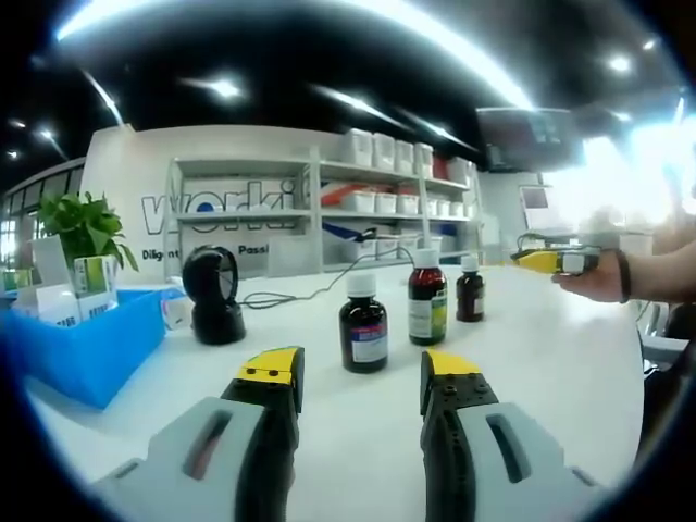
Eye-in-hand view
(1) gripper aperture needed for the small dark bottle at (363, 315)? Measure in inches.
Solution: Measured across, the small dark bottle at (363, 315) comes to 1.7 in.
